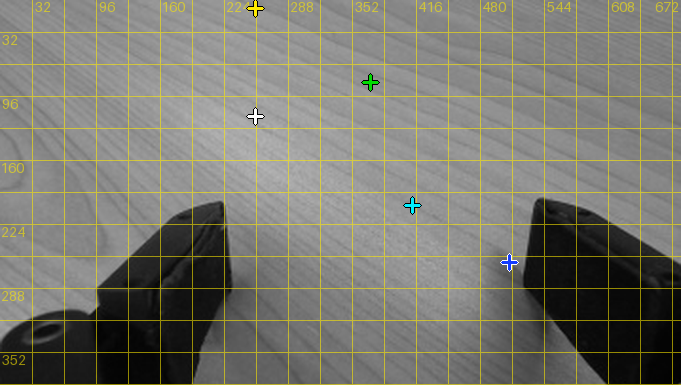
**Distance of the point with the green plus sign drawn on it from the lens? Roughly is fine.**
14 centimeters

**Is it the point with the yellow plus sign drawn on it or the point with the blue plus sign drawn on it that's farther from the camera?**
The point with the yellow plus sign drawn on it

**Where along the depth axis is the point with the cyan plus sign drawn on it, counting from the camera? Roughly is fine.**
12 centimeters

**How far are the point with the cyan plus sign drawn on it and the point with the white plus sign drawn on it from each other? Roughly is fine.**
6 centimeters

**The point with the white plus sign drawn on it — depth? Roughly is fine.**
14 centimeters

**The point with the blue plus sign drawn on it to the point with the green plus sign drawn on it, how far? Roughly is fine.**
7 centimeters

